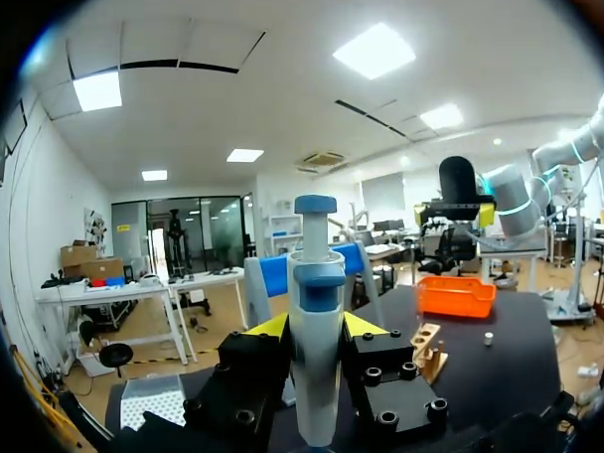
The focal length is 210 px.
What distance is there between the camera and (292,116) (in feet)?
8.710

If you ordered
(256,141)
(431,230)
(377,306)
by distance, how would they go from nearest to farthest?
1. (377,306)
2. (256,141)
3. (431,230)

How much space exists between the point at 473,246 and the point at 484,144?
7.989 ft

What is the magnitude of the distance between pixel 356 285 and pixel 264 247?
297.8 cm

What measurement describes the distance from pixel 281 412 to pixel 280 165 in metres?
4.846

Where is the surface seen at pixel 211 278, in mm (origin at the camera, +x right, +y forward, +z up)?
(-812, 1713, -453)

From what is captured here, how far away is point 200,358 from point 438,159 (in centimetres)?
582.5

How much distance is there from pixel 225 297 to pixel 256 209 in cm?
244.7

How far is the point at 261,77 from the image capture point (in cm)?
174.3

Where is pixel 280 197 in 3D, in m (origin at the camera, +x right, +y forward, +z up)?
(-0.553, 5.416, 0.758)

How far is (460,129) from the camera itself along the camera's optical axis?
2.691 metres

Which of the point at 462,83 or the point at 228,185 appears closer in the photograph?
the point at 462,83

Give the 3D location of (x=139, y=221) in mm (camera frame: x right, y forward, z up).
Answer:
(-4386, 4449, 203)

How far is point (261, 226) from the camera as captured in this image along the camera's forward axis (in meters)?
5.204

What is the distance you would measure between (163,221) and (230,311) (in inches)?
144.68

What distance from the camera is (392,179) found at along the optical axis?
18.349ft

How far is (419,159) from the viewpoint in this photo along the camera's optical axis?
168.38 inches

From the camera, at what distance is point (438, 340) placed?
0.398 m

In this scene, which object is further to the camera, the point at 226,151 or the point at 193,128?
the point at 226,151

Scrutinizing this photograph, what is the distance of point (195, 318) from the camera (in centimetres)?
236.5

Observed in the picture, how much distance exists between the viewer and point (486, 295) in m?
0.492

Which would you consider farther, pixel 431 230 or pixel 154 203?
pixel 154 203

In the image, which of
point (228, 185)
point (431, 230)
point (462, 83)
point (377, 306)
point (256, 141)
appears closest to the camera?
point (377, 306)
